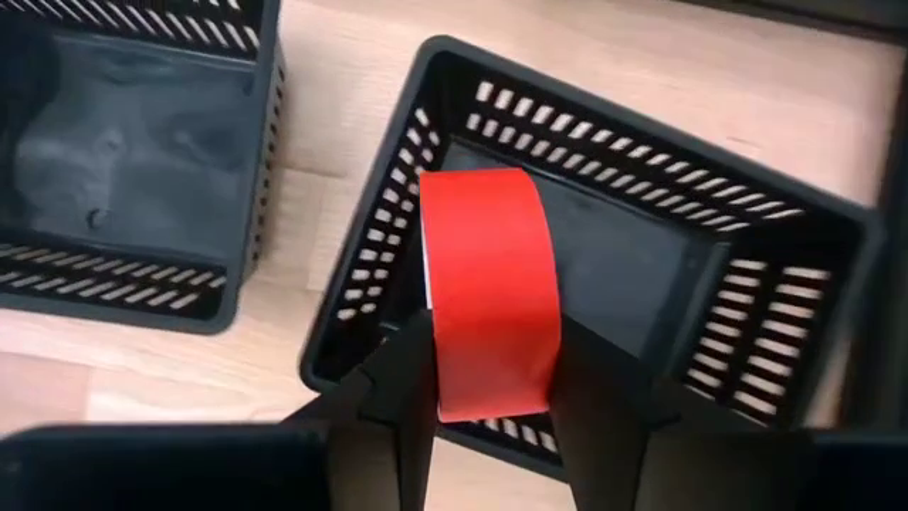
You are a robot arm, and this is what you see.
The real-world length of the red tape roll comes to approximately 52 mm.
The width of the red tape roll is 24 mm.
